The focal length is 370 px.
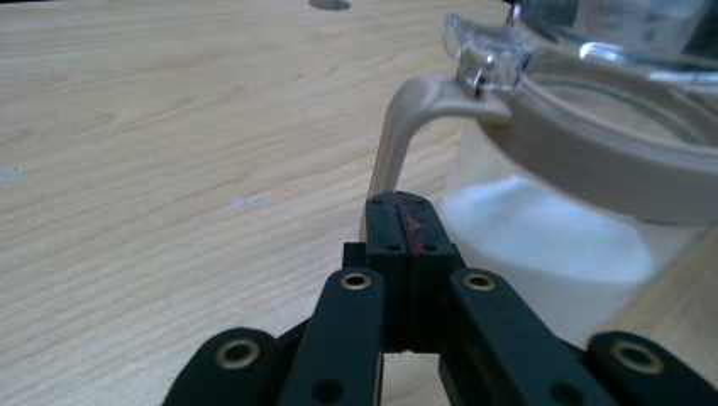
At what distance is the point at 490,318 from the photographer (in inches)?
2.41

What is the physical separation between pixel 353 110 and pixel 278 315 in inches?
6.36

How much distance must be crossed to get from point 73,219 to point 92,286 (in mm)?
43

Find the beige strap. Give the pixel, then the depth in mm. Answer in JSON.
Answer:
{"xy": [397, 134], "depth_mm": 105}

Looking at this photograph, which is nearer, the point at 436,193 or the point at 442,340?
the point at 442,340

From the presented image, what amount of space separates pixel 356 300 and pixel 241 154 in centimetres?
16.7

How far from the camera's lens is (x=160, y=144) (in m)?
0.21

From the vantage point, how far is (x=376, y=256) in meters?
0.08

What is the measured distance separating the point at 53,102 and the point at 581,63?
293 mm

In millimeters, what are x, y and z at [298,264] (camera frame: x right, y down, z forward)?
(-27, 27, 162)

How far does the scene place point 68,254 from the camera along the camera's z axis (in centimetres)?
15.4

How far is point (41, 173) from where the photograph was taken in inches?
7.34

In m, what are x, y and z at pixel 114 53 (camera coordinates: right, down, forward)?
(-0.194, -0.119, 0.288)

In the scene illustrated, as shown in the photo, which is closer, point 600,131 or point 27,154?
point 600,131

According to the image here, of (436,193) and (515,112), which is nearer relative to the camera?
(515,112)

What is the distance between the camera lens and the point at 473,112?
0.10 meters

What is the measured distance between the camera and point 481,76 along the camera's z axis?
92mm

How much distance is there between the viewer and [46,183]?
0.18 meters
